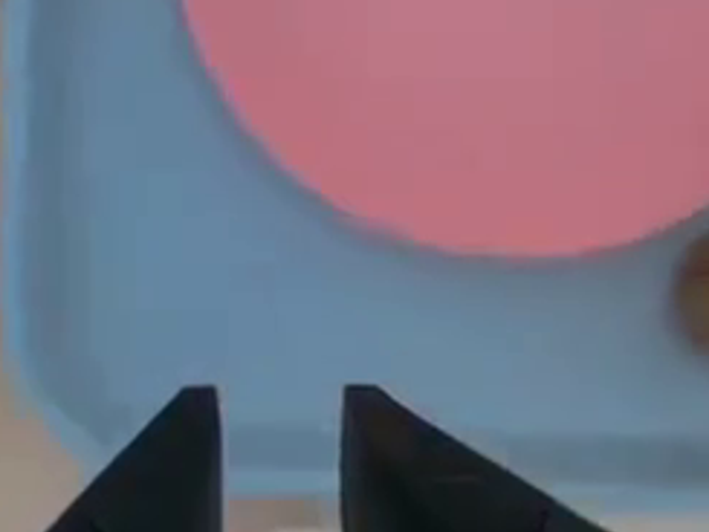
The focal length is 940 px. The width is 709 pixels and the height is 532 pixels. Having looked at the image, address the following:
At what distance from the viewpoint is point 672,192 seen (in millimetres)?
359

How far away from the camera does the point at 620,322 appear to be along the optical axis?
0.384 meters

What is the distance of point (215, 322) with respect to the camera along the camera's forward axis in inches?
14.33

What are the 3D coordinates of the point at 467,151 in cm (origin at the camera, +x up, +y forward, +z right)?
(4.2, 35.8, 3.9)

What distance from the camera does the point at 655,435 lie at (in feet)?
1.260

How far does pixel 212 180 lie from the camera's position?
360 mm

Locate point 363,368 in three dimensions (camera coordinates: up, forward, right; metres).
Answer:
(-0.040, 0.372, 0.001)

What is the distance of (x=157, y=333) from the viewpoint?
361 mm

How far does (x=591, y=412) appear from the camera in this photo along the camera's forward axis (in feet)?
1.251

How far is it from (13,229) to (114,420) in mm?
86

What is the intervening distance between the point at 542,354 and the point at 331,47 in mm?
143

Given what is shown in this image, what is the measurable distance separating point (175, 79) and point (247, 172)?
4.5cm

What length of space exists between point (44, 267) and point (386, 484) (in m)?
0.294

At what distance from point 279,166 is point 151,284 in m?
0.068

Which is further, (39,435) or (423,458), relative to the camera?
(39,435)

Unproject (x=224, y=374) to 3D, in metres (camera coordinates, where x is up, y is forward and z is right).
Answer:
(-0.043, 0.365, -0.053)

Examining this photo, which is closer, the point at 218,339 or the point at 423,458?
the point at 423,458

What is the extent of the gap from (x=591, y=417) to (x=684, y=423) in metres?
0.035

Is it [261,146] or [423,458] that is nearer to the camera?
[423,458]

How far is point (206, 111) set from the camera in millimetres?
357

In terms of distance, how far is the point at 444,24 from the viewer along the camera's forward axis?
0.359m
